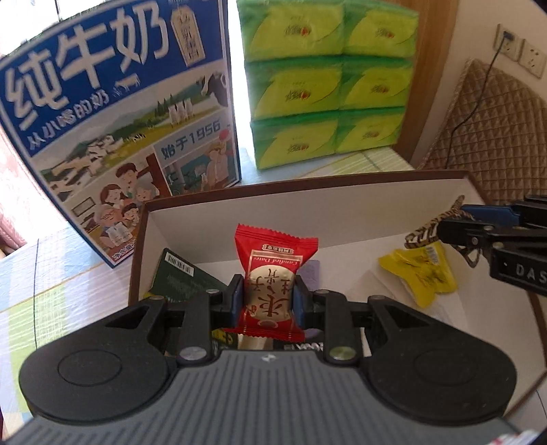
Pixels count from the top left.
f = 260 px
1. How far away from the viewer does the red candy packet at pixel column 273, row 274 sit?
13.8 cm
2. The yellow packet at pixel column 424, row 274 or the surface at column 336, row 104, which one's closer?
The yellow packet at pixel column 424, row 274
3. Does the surface at column 415, row 220 lie beyond 17 cm of the camera? Yes or no?
Yes
4. Which is at less depth: the surface at column 262, row 159 or the surface at column 307, row 182?
The surface at column 307, row 182
5. the depth at the surface at column 107, row 109?
17.1 cm
6. Work out how far the surface at column 264, row 335 is from the camera's viewpoint.
14.2 cm
7. Guess how far the surface at column 136, row 77 is from the lens.
17.3 cm
